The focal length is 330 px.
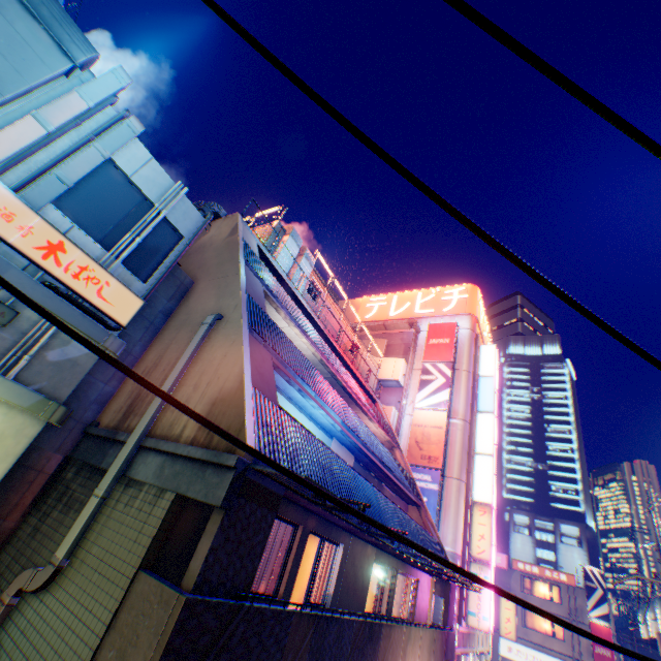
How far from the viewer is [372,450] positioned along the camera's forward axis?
14.5m

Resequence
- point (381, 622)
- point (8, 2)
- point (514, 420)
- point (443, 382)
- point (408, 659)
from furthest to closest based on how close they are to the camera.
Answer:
point (514, 420) > point (443, 382) > point (408, 659) > point (381, 622) > point (8, 2)

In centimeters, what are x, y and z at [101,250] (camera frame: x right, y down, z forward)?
(-452, -158, 652)

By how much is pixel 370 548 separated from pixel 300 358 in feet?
24.1

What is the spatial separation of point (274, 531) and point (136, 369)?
225 inches

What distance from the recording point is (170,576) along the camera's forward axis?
568 cm

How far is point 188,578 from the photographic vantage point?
190 inches

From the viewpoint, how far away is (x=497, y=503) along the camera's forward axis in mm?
65938

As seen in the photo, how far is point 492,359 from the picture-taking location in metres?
29.6

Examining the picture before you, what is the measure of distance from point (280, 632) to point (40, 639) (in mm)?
3730

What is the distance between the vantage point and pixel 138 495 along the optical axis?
6.08m

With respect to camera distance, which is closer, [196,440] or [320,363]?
[196,440]

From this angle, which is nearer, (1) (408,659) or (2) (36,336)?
(2) (36,336)

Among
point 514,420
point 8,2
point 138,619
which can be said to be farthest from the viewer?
point 514,420

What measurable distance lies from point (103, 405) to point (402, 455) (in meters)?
18.4

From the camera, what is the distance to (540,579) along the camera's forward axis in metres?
36.5

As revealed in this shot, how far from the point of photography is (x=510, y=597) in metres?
1.93

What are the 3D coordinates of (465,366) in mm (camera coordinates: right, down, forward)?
(11686, 3090, 28656)

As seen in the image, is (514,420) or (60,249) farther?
(514,420)

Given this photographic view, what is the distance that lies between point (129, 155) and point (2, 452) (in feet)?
19.8

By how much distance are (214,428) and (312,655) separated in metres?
7.84

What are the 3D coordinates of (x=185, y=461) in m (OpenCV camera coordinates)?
(-2.64, 2.38, 6.02)

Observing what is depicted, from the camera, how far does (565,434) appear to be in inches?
2675
